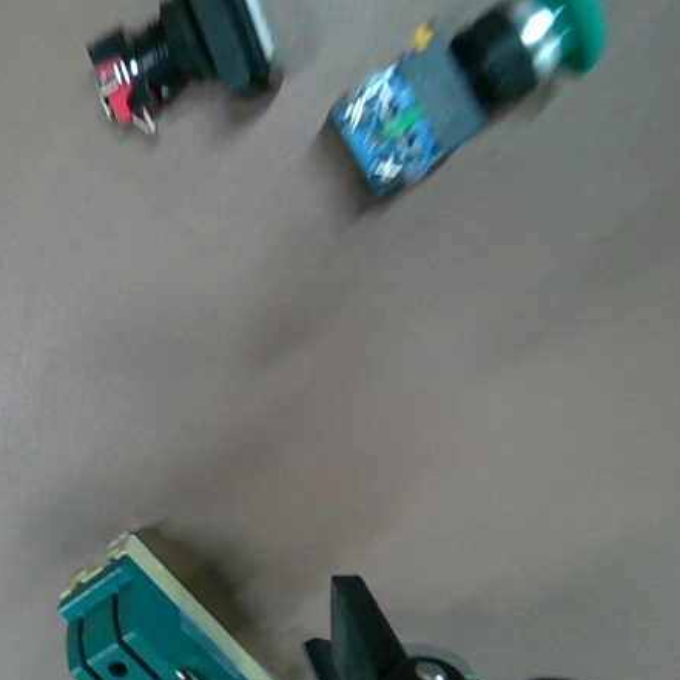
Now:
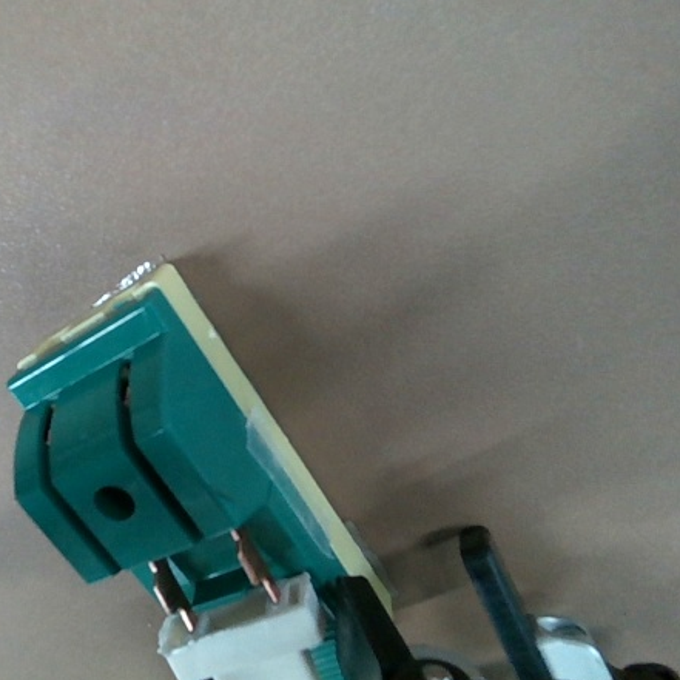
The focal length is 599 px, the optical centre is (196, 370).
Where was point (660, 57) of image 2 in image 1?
[333, 429]
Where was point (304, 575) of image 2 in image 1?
out of view
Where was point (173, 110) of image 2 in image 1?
[123, 466]
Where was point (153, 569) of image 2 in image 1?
out of view
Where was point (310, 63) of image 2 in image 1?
[183, 443]
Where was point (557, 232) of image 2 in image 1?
[315, 500]
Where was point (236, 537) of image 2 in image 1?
[182, 676]
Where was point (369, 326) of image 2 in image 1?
[239, 551]
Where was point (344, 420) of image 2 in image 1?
[238, 598]
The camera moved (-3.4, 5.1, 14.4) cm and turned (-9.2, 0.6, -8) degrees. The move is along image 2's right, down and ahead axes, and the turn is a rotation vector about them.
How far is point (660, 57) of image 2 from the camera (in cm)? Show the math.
Match in image 1: (333, 429)
Lens distortion: small
Without the rotation = (333, 429) rotated by (9.2, -0.6, 8) degrees = (323, 351)
Disparity in x = 323 - 660 = -337 px
Pixels from centre = 323 - 196 = 127 px
Depth = (focal length × move right - pixels from centre × move ahead) / disparity = (599 × (-3.4) - 127 × 14.4) / (-337) = (-2036.6 - 1828.8) / (-337) = -3865.4 / (-337) = 11.5 cm
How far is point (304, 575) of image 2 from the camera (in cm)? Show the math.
Match in image 1: out of view, so can't triangulate
Depth ≈ 13.8 cm
